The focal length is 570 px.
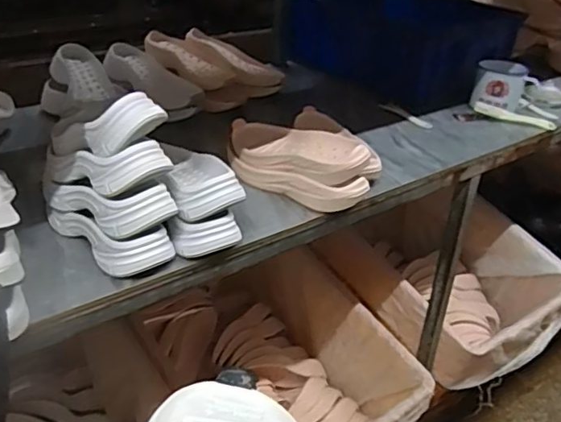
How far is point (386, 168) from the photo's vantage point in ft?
3.236

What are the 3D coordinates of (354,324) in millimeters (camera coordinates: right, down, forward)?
(167, 256, 1304)

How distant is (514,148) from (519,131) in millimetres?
91

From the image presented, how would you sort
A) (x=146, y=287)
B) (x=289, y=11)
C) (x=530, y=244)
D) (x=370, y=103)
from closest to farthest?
(x=146, y=287), (x=370, y=103), (x=289, y=11), (x=530, y=244)

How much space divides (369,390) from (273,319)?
324mm

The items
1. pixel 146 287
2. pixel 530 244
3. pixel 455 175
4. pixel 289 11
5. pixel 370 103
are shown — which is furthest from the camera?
pixel 530 244

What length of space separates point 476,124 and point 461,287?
675 millimetres

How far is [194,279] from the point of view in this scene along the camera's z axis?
0.737 m

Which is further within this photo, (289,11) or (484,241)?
(484,241)

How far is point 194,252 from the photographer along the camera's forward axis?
0.720m

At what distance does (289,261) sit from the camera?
5.500 feet

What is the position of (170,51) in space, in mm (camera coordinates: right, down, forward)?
(-240, -346, 1239)

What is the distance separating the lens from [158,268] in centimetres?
69.0

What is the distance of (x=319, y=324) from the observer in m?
1.490

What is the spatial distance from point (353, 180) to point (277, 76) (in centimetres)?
49.3

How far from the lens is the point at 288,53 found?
151.5 cm

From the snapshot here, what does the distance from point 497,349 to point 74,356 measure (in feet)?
3.180

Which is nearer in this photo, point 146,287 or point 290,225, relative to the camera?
point 146,287

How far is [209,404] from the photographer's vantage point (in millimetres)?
436

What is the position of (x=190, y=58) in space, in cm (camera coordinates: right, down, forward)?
(-19.3, -32.7, 122.1)

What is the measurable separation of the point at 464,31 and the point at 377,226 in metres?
0.788

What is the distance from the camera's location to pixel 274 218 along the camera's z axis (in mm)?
812

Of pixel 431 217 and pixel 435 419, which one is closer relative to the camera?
pixel 435 419
